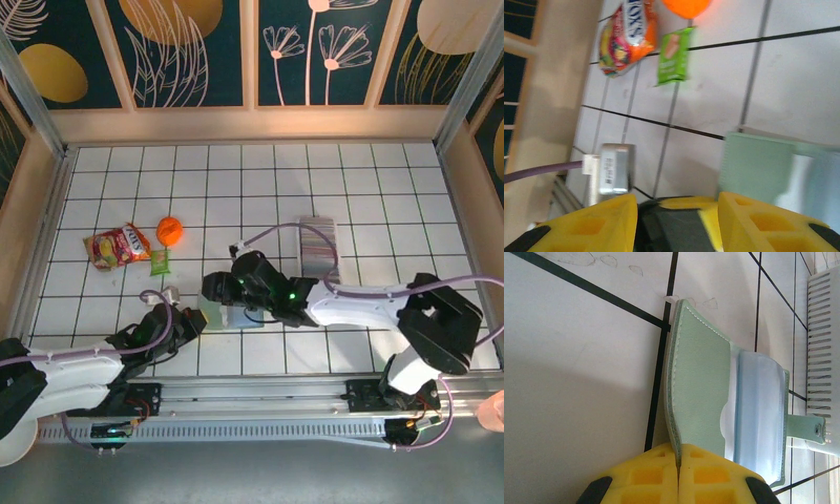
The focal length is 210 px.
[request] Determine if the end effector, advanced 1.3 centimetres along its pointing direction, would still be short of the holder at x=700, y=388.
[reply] yes
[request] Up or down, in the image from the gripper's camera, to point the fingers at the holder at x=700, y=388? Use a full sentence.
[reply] Per the wrist feed, pointing the jaws at the holder at x=700, y=388 needs a move up.
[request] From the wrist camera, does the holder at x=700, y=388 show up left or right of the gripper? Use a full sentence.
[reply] The lateral correction needed for the holder at x=700, y=388 is to the right.
